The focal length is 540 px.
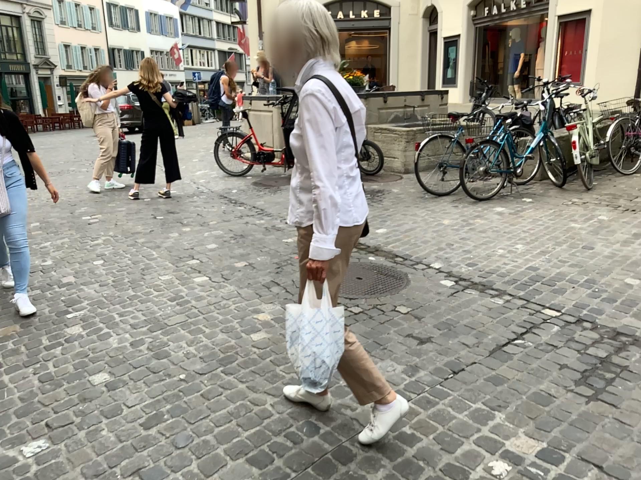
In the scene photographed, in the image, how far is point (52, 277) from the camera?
13.3ft

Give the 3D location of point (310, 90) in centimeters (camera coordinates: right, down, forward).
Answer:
(-1, -49, 173)

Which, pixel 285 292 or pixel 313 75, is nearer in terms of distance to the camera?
pixel 313 75

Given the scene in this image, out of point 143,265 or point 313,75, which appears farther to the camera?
point 143,265

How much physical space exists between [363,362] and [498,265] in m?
2.40

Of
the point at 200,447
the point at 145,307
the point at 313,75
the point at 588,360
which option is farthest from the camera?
the point at 145,307

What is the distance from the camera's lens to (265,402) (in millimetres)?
2363

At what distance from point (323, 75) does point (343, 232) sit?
1.75 feet

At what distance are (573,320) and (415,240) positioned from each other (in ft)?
5.64

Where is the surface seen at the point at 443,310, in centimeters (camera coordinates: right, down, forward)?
(79, 43, 330)

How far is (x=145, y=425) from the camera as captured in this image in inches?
88.7

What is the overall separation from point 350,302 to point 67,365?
1.65m

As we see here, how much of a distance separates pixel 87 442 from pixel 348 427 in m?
1.05

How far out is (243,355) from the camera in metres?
2.78

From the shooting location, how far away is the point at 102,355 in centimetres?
285

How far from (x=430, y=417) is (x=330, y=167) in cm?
115

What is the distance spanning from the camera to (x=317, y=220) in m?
1.79

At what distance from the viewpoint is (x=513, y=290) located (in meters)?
3.58

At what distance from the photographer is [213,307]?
3.38m

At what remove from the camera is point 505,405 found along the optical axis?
7.52 feet

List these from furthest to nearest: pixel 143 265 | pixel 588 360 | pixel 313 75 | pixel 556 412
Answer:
pixel 143 265 → pixel 588 360 → pixel 556 412 → pixel 313 75

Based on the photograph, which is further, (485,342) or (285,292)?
(285,292)

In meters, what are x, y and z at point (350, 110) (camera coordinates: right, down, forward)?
(0.12, -0.44, 1.81)
